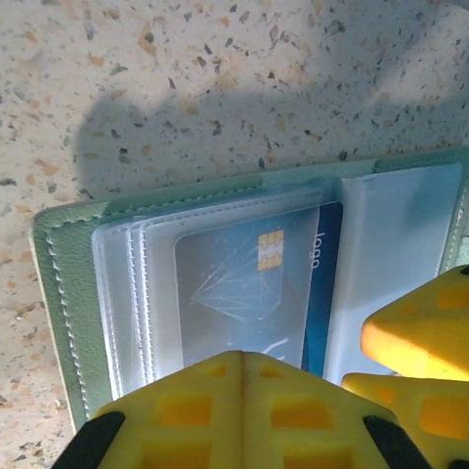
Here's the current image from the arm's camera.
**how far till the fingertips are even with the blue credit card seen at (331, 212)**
0.041 m

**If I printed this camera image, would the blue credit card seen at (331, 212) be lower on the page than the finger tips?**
No

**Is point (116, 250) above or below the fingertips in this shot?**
Above

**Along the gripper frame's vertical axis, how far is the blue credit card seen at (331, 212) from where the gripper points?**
0.025 m up

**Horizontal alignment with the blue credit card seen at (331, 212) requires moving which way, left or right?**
Right

